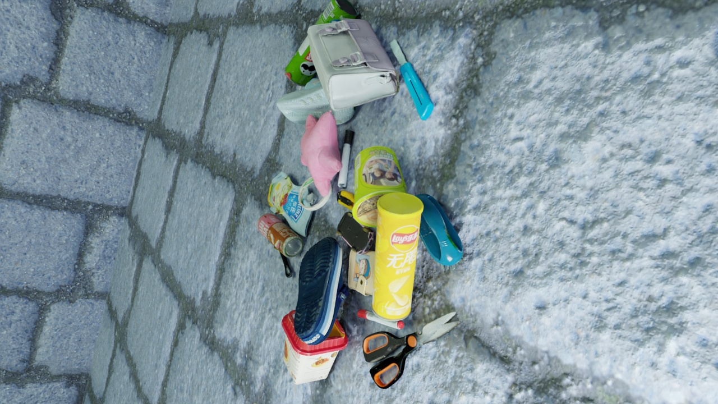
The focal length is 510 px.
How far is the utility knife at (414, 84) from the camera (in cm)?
99.1
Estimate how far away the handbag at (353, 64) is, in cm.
104.5
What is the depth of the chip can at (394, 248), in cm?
84.1
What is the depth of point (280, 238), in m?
1.228
